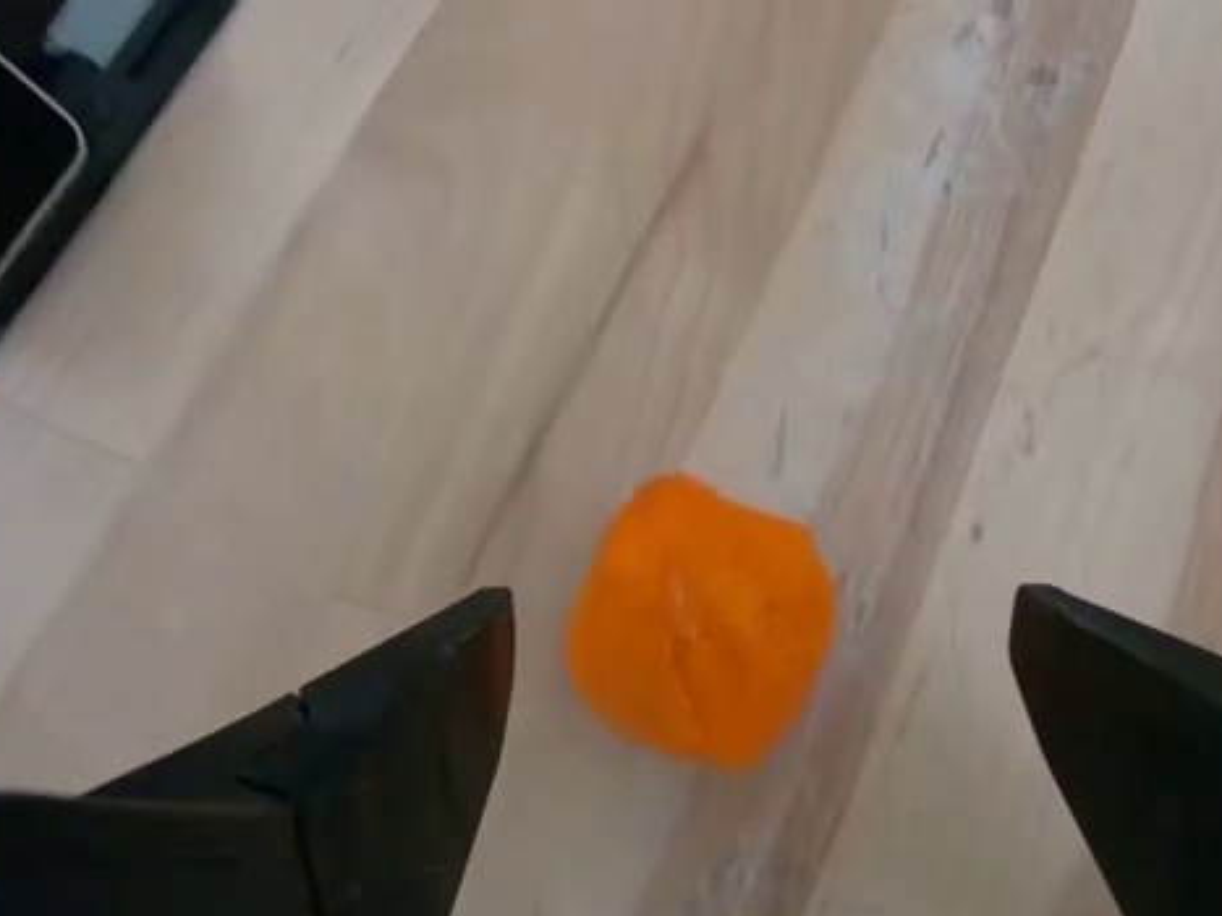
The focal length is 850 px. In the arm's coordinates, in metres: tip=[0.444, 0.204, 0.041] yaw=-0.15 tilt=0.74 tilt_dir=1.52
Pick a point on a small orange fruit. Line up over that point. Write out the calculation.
Small orange fruit: at (697, 621)
Spot straight below the gripper: (760, 627)
Offset right in the picture ≈ -0.008 m
Offset up in the picture ≈ 0.001 m
Picture right, in the arm's axes = (cos(yaw), sin(yaw)) = (cos(-0.15), sin(-0.15)) = (0.989, -0.149)
Picture up, in the arm's axes = (-sin(yaw), cos(yaw)) = (0.149, 0.989)
Move = offset right × picture right + offset up × picture up = -0.008 × (0.989, -0.149) + 0.001 × (0.149, 0.989) = (-0.008, 0.002) m
New position = tip + move = (0.444, 0.204) + (-0.008, 0.002) = (0.436, 0.206) m
Distance to move = √((-0.008)² + 0.002²) = 0.008 m
Already lined up (within 0.02 m)? 0.008 < 0.02, so yes
